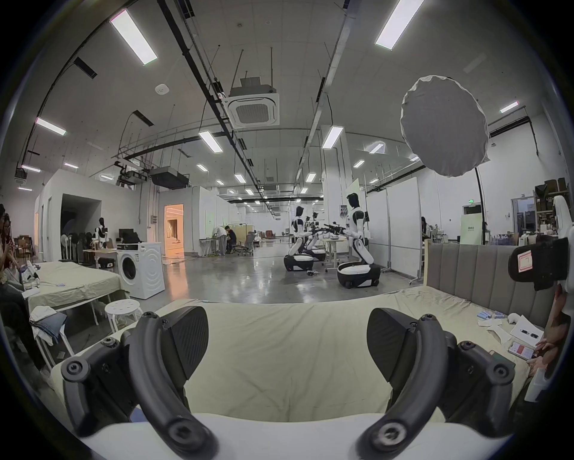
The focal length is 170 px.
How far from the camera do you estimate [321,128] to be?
6114 millimetres

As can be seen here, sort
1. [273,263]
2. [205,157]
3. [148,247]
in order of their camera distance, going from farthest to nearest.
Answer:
[205,157] > [273,263] > [148,247]

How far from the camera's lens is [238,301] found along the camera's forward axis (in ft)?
7.511

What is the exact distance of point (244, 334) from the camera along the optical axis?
2.290ft

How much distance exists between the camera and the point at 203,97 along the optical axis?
3774mm

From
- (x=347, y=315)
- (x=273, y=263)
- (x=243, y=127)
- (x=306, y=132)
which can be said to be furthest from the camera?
(x=306, y=132)

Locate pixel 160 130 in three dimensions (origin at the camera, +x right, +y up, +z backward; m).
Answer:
(-5.048, 4.026, -4.754)

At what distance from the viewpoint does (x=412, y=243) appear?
2506 mm

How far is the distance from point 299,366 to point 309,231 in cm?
362.8

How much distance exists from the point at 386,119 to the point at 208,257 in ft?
30.515

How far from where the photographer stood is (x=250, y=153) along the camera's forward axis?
7.994m

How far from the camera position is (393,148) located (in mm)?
7057

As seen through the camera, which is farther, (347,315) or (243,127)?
(243,127)

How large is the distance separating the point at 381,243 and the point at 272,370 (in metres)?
3.921

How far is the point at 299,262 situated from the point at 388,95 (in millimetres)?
6055

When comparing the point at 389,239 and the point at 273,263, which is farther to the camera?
the point at 273,263

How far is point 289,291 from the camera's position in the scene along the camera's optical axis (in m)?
2.691

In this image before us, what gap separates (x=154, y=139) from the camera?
16.768ft

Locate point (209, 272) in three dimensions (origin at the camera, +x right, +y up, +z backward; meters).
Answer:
(-2.031, -1.090, -4.058)

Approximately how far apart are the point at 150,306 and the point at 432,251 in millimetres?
3180

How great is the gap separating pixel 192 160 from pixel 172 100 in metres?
4.622

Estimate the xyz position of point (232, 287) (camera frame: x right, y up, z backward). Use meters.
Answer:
(-1.023, -1.047, -2.958)

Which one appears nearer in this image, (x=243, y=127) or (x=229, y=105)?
(x=229, y=105)
